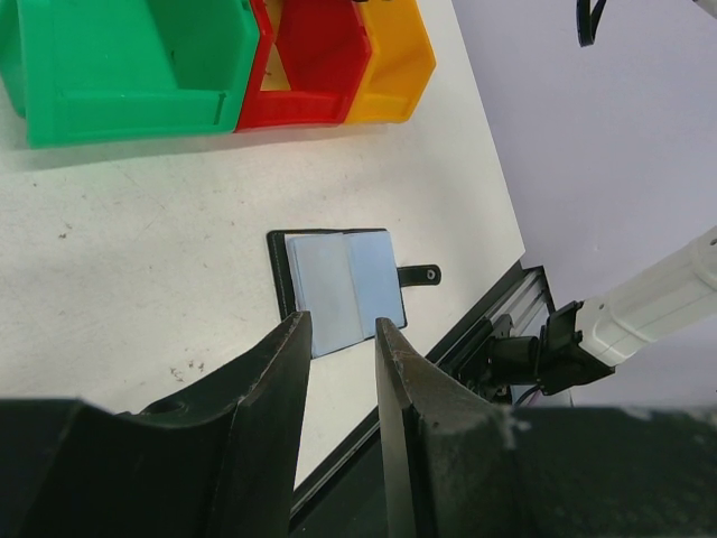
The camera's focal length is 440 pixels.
The estimated depth of the spot at 551,411 from the camera is 0.034m.
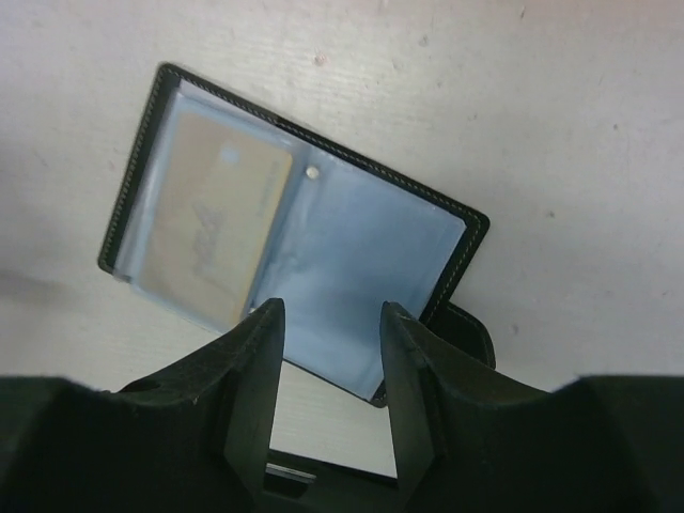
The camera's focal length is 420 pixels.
The estimated depth of the spot at 43,479 from the camera is 0.032m.
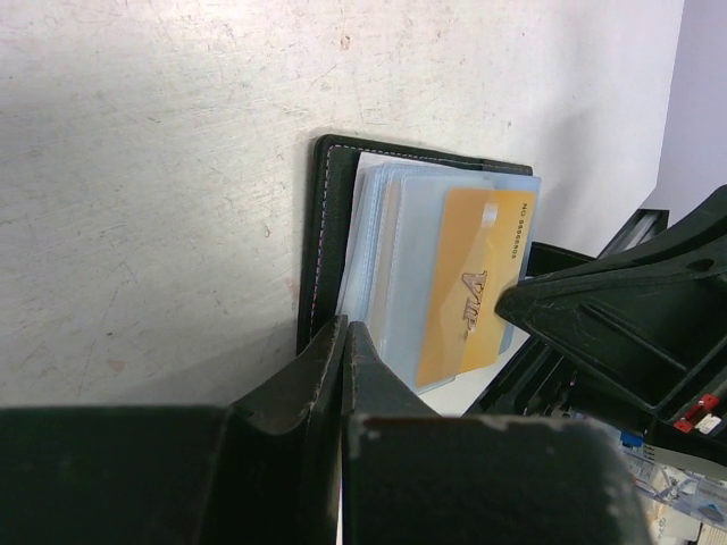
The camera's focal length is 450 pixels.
The estimated depth of the spot at 141,298 from the camera is 0.104m.
